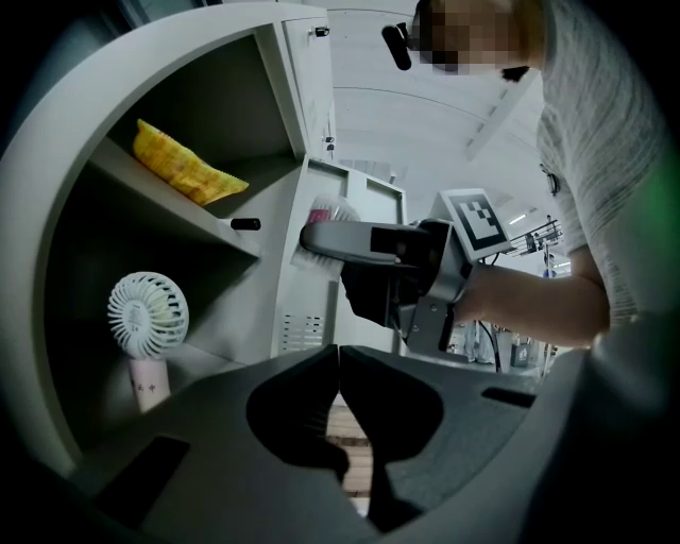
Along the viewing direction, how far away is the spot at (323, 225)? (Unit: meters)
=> About 0.123 meters.
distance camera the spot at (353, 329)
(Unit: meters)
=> I'd estimate 0.280 meters.
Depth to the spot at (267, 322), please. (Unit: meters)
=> Around 0.254 meters.
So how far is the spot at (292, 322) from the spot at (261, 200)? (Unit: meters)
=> I get 0.250 meters.
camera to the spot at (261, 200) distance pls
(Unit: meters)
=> Roughly 0.297 meters from the viewpoint.
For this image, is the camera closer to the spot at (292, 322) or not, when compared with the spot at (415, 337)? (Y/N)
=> N
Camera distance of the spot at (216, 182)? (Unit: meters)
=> 0.111 meters or so.
